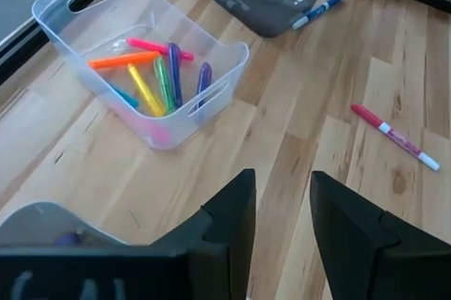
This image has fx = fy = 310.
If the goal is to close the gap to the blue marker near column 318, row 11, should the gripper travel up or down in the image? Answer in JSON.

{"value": "up"}

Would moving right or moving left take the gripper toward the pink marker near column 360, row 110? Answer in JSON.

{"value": "right"}

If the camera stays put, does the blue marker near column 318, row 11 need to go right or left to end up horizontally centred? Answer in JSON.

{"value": "left"}

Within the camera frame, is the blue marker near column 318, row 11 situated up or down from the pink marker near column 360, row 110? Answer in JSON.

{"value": "up"}

